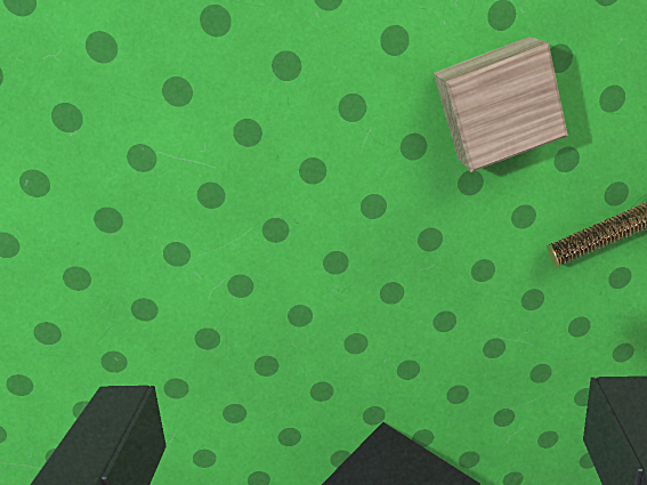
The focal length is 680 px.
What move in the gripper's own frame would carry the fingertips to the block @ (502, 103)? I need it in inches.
2.0 to the right / 0.5 up / 7.4 forward
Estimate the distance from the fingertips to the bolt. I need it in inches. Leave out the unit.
9.6
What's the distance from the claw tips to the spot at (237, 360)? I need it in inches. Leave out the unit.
9.3
